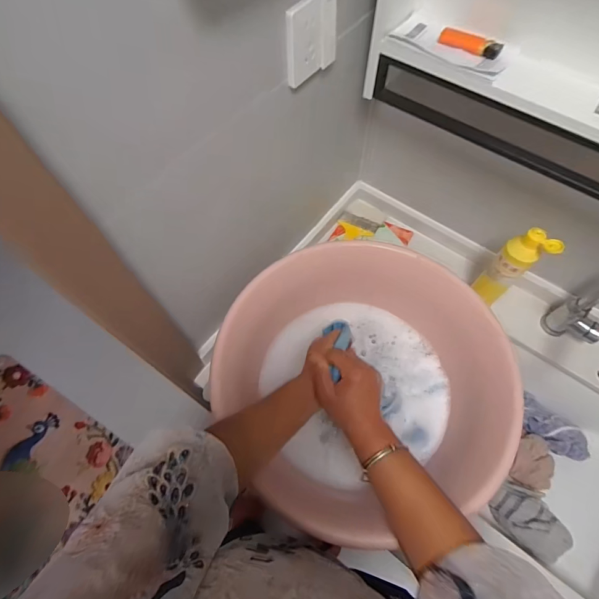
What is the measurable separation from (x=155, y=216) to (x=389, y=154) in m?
0.563

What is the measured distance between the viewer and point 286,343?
64.5 cm

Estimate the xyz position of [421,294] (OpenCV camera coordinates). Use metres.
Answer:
(0.208, -0.009, 0.621)

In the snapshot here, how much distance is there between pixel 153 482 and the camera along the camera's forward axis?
362 millimetres

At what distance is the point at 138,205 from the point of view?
1.305ft

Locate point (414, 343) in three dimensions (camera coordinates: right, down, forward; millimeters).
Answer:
(212, 82, 674)

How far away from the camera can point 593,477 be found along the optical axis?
0.691 m

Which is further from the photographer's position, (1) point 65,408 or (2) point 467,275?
(1) point 65,408

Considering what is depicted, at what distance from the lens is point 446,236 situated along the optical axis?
814mm

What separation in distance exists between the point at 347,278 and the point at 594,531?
0.629 metres

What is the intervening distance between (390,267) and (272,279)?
20.3cm

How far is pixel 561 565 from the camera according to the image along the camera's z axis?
0.643m

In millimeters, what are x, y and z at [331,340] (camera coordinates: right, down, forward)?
(45, 57, 506)

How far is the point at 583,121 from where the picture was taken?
43.3 cm

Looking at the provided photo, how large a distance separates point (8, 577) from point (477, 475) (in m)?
1.457

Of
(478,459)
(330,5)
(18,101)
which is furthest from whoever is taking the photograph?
(478,459)

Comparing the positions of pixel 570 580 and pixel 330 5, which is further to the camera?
pixel 570 580

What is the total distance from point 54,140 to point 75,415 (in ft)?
4.846

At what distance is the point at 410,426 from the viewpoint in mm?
606

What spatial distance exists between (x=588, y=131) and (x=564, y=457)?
62.7 centimetres

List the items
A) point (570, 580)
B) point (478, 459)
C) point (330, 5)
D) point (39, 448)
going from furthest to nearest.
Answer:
1. point (39, 448)
2. point (570, 580)
3. point (478, 459)
4. point (330, 5)

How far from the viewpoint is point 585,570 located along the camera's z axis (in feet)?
2.033

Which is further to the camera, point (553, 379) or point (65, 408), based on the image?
point (65, 408)
